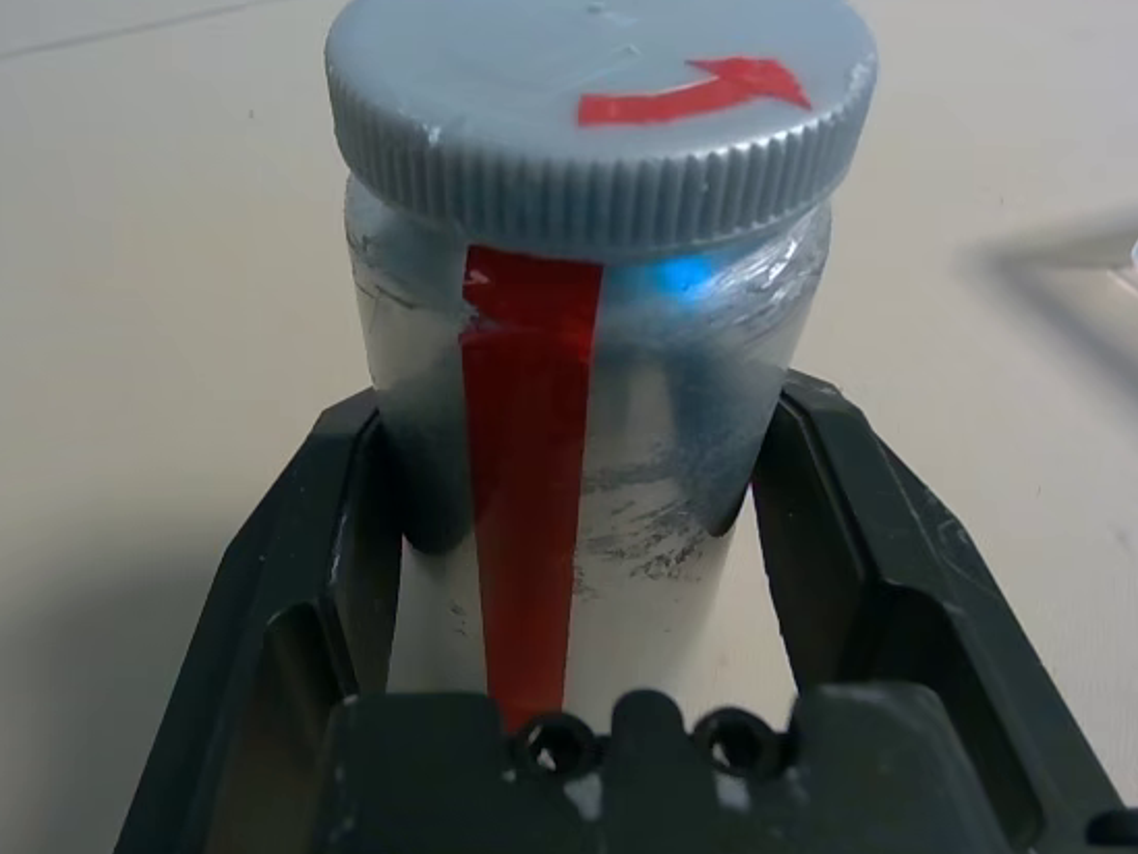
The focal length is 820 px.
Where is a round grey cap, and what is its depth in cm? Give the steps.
Pixel: (602, 96)
Edge pixels: (332, 98), (869, 98)
Size in the image = 869 - 332 = 537 px
Actual size: about 4.5 cm
Distance = focal length * actual size / size in the image = 820 * 4.5 / 537 = 6.9 cm
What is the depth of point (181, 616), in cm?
14.9
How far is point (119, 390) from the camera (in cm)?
18.8
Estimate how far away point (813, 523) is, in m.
0.09
